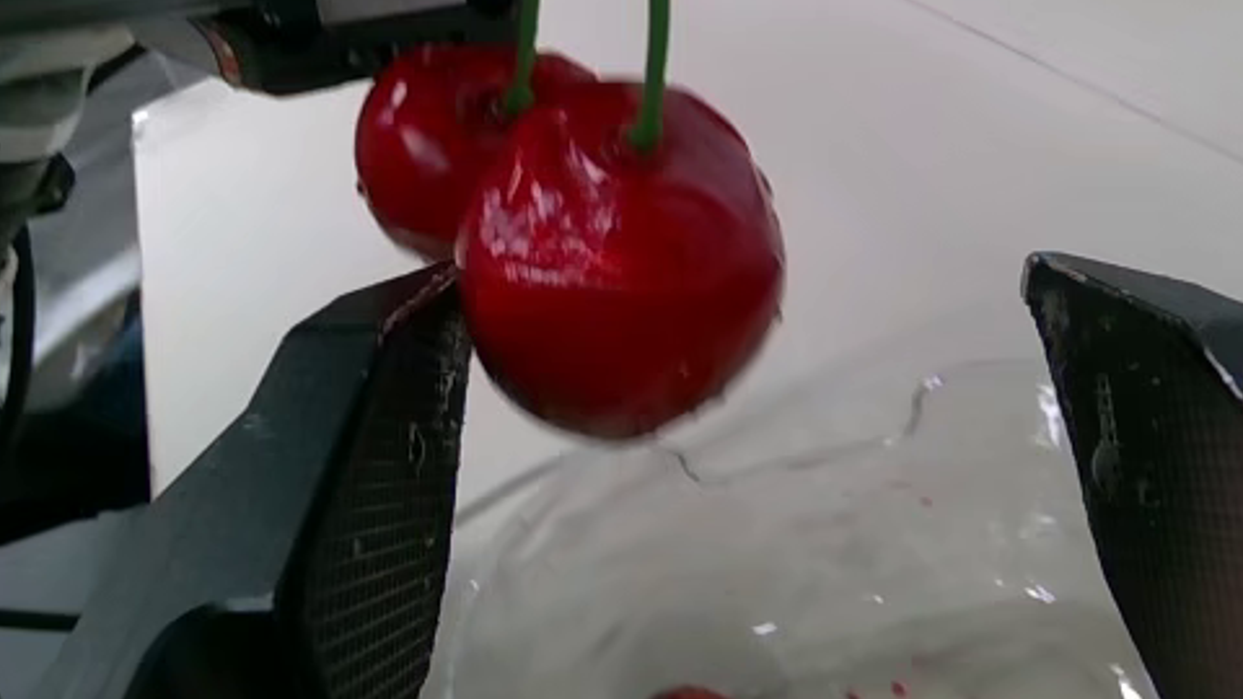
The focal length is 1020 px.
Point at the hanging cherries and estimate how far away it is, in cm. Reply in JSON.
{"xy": [612, 236], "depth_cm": 8.4}
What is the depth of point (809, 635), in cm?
25.6
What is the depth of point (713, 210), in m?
0.086
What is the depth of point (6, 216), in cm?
23.7
